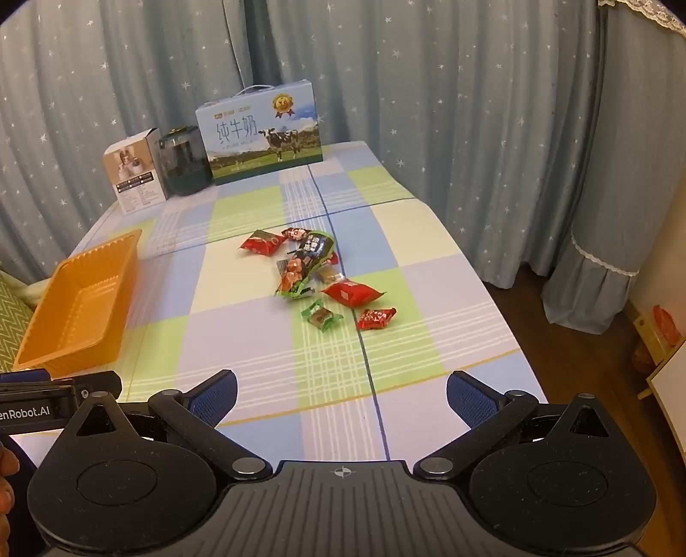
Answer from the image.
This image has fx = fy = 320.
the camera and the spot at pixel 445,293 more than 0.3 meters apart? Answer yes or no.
yes
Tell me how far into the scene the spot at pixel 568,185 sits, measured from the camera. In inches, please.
41.2 inches
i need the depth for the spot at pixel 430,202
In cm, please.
115.5 centimeters
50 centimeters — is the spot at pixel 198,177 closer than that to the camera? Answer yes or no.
no
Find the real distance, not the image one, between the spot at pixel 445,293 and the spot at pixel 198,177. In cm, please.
64.1 centimeters
